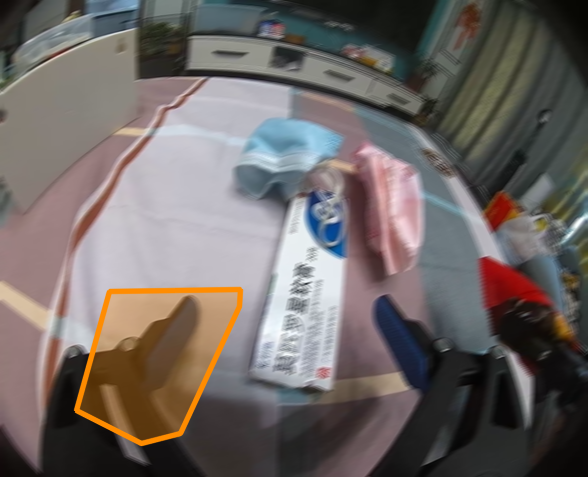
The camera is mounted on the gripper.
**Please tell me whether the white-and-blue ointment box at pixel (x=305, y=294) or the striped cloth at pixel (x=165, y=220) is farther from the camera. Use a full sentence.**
Of the white-and-blue ointment box at pixel (x=305, y=294) and the striped cloth at pixel (x=165, y=220), the more remote from the camera is the striped cloth.

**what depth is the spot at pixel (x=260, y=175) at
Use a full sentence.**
From where the picture was taken, the spot at pixel (x=260, y=175) is about 5.8 inches away.

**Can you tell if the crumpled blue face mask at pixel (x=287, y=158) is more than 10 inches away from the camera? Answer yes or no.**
no

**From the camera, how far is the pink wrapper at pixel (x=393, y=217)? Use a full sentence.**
From the lens, the pink wrapper at pixel (x=393, y=217) is about 5.1 inches away.

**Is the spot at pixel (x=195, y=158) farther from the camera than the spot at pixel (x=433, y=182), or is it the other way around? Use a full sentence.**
As for the spot at pixel (x=195, y=158) and the spot at pixel (x=433, y=182), the farther away is the spot at pixel (x=433, y=182).

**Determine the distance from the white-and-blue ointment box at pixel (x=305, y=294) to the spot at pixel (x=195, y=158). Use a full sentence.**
The 3D distance between the white-and-blue ointment box at pixel (x=305, y=294) and the spot at pixel (x=195, y=158) comes to 5.9 inches.

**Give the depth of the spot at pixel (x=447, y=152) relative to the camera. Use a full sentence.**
The distance between the lens and the spot at pixel (x=447, y=152) is 69.9 inches.

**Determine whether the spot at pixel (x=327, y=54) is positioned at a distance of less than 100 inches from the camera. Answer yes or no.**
yes

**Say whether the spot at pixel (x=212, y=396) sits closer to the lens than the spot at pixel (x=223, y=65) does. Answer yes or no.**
yes

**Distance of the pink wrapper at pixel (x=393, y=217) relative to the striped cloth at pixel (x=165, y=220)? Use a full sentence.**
The distance from the striped cloth at pixel (x=165, y=220) to the pink wrapper at pixel (x=393, y=217) is 5.9 inches.

